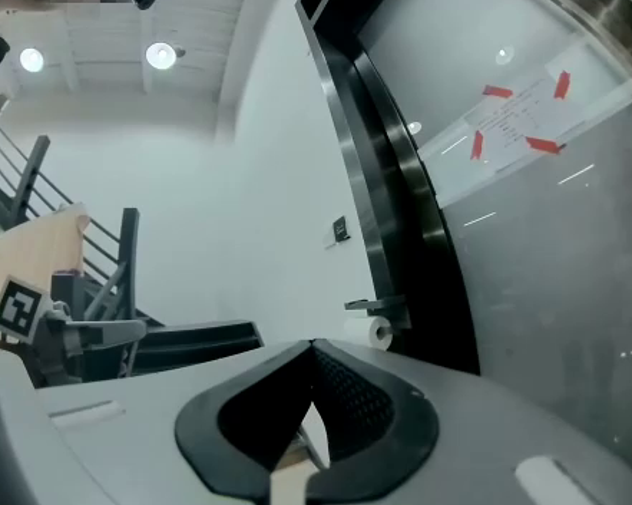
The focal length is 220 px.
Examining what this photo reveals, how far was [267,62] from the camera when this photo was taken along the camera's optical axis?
1.904 metres

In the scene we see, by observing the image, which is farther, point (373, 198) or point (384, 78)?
point (384, 78)

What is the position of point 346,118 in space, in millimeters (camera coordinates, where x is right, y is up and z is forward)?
(118, 510, 733)

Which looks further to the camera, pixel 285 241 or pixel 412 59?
pixel 285 241

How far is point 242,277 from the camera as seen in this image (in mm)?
2632

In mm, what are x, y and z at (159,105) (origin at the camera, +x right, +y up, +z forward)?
(-3467, 3183, 3496)

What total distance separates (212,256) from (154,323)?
4.665 feet

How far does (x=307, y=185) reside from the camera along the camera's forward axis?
3.719 feet

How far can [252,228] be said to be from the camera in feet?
7.028

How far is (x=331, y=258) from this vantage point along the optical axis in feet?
3.136

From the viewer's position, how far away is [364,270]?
0.775 meters

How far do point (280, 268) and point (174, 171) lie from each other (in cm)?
343.7

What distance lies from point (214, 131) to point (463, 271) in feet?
16.354

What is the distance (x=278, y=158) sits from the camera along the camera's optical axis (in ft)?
4.959

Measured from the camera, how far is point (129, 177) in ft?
9.898

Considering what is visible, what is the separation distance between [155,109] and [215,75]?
1.540m

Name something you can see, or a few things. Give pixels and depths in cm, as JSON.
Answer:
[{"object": "roll", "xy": [380, 333], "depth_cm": 55.3}, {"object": "holder", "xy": [370, 304], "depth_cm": 56.5}]
